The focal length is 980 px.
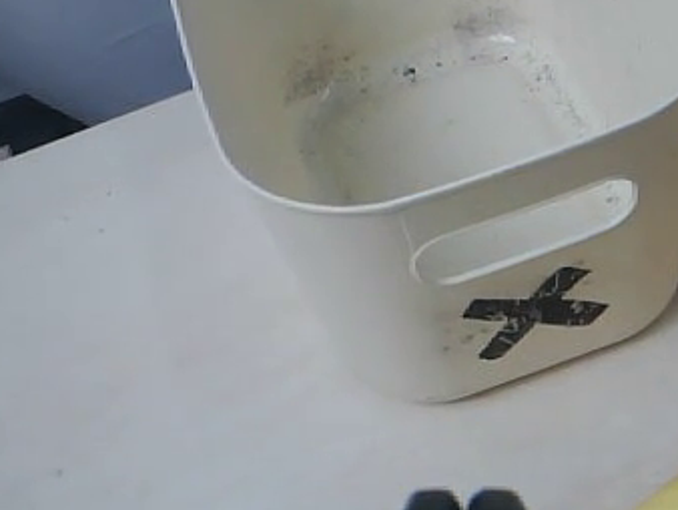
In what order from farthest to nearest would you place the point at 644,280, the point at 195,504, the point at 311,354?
the point at 311,354 → the point at 195,504 → the point at 644,280

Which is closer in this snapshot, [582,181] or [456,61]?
[582,181]

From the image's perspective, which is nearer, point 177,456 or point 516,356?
point 516,356

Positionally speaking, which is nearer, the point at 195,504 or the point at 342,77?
the point at 195,504

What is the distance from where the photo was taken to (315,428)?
0.422 metres

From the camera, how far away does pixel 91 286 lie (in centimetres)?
50.3

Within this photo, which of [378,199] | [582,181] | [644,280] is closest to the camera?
[582,181]

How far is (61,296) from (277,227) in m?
0.210

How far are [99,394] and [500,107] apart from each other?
0.803 ft

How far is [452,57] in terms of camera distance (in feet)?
1.793

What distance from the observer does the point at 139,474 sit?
1.407 feet

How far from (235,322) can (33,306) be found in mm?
105

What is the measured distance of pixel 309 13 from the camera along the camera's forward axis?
521mm

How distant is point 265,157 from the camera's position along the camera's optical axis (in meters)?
0.438

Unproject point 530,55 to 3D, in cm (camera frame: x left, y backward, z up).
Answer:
(-10.4, -53.2, 10.8)

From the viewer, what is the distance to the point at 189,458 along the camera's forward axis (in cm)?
42.8

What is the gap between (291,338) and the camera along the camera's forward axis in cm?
45.5

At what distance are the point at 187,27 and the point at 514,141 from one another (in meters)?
0.190

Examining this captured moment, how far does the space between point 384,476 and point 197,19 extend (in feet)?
0.646

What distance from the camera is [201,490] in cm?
41.7

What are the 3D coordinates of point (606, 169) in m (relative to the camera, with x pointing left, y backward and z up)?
(-0.086, -0.311, 0.028)

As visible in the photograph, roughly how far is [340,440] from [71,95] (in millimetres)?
478

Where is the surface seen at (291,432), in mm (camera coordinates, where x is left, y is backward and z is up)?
(20, -424, -76)
